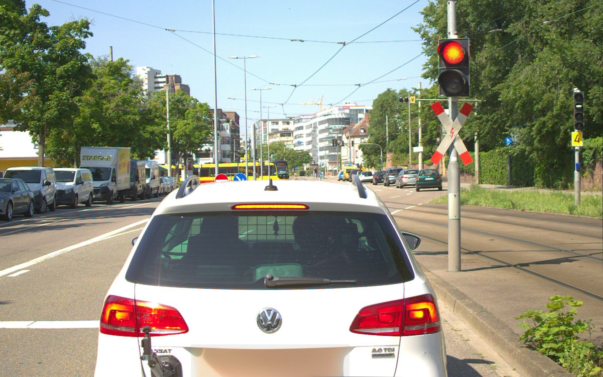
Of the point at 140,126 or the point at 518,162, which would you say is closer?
the point at 518,162

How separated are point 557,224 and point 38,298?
51.4 feet

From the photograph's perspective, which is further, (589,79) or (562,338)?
(589,79)

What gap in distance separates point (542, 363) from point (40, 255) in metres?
13.4

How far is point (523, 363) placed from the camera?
8.10 m

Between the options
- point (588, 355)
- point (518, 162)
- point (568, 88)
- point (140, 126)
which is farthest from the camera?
point (140, 126)

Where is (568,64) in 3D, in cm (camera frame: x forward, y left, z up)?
(5208, -1303, 578)

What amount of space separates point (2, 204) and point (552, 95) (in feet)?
89.7

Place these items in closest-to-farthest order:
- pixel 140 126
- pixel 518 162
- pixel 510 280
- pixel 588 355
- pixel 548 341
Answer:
pixel 588 355
pixel 548 341
pixel 510 280
pixel 518 162
pixel 140 126

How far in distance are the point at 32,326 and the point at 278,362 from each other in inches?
247

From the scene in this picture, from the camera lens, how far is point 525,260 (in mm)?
15828

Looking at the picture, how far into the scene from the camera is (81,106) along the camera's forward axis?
5518 centimetres

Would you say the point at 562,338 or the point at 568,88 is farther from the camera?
the point at 568,88

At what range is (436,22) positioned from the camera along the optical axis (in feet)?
199

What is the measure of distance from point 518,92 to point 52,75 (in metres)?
23.6

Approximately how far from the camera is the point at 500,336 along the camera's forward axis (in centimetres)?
904

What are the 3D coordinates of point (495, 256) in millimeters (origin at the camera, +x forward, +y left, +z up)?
(16674, -3037, -1105)

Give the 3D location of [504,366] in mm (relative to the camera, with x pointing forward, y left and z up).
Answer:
(8308, -1586, -1394)

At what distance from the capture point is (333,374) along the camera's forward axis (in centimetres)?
479

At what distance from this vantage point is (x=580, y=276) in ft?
43.7

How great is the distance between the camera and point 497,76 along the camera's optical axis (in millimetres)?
59162

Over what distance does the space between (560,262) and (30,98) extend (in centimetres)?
3556

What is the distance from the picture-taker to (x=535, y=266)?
48.1ft
